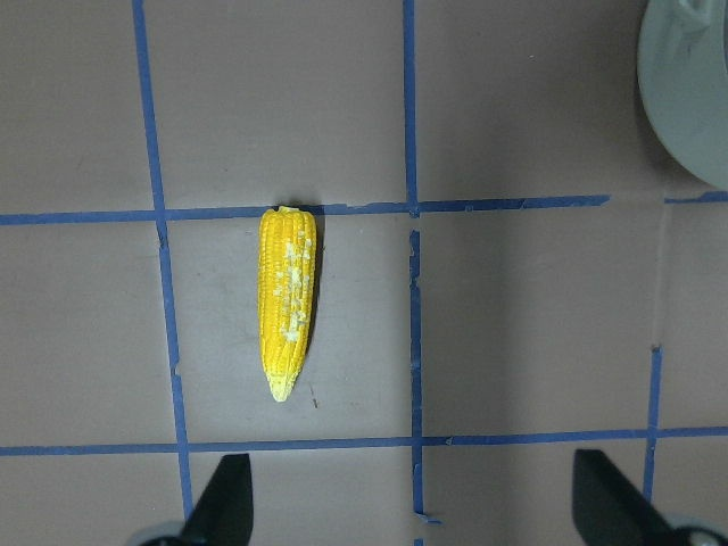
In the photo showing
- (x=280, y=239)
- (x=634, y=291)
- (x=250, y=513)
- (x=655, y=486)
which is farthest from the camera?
(x=655, y=486)

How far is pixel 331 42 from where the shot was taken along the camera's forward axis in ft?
1.51

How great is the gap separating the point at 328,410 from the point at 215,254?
189 millimetres

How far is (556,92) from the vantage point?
1.548 ft

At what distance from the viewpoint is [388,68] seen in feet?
1.53

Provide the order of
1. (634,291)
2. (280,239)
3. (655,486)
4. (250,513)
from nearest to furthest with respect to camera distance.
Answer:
(250,513) → (280,239) → (634,291) → (655,486)

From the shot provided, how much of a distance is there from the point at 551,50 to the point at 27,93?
18.22 inches

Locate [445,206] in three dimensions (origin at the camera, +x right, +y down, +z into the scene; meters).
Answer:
(0.067, -0.060, 0.493)

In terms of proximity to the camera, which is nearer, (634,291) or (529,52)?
(529,52)

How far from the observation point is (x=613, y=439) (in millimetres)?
542

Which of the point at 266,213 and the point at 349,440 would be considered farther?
the point at 349,440

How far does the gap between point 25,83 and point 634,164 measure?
1.805 ft

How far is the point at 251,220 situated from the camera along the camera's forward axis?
0.49 meters

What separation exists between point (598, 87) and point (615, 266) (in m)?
0.17

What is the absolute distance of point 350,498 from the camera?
55.2 cm

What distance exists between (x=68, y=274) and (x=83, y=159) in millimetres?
110

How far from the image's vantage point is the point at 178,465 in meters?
0.54

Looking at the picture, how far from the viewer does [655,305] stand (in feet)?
1.69

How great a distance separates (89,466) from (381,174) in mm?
420

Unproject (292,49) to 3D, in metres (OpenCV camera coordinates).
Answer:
(-0.070, -0.193, 0.462)

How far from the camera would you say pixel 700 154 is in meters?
0.46

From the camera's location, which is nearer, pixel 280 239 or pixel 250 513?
pixel 250 513

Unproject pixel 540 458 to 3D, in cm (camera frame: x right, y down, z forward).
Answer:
(17.1, 19.2, 54.5)
